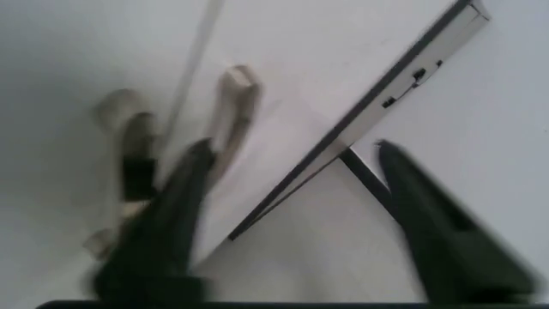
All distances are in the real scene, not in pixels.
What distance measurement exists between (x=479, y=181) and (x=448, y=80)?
1.174 feet

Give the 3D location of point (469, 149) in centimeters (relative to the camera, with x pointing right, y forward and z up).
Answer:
(65.8, 91.6, 2.7)

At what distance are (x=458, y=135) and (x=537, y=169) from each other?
231mm

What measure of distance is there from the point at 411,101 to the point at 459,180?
0.324 m

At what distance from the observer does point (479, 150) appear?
90.0cm

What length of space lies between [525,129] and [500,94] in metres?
0.126

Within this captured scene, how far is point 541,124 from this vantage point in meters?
0.796

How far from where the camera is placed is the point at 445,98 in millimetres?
910

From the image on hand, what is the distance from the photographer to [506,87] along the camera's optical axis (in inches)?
32.14

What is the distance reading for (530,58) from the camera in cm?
76.6

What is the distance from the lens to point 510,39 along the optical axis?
2.555 ft

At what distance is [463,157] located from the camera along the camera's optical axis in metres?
0.934

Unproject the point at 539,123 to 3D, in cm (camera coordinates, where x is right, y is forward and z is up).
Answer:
(77.7, 79.6, 10.1)

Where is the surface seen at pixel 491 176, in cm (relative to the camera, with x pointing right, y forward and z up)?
(72.2, 90.4, -6.1)

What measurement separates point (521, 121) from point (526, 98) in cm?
6.9

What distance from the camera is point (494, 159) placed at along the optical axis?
2.904 feet

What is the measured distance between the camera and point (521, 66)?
78.6 cm

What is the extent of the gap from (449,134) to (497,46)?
0.935 ft
